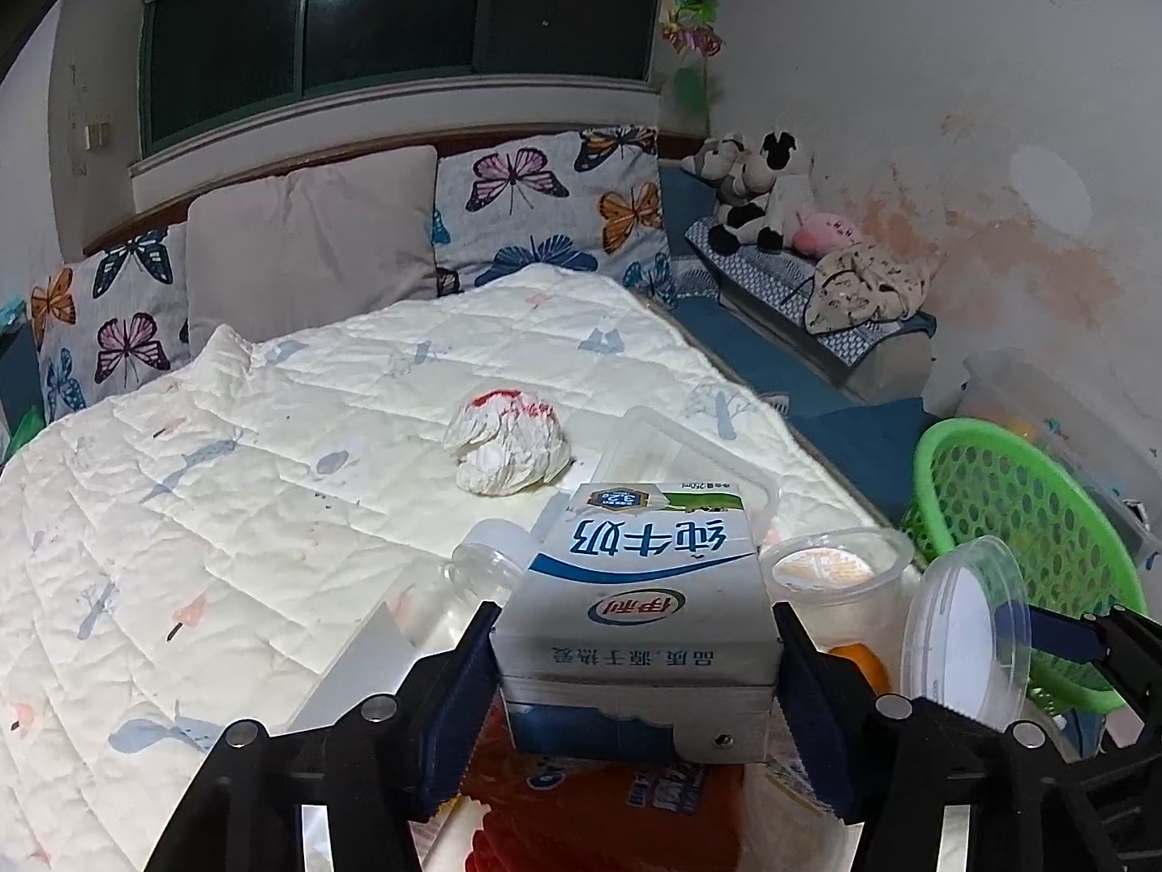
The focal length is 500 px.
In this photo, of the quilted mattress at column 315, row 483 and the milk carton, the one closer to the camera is the milk carton.
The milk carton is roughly 5.8 cm across.
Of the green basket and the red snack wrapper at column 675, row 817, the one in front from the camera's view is the red snack wrapper.
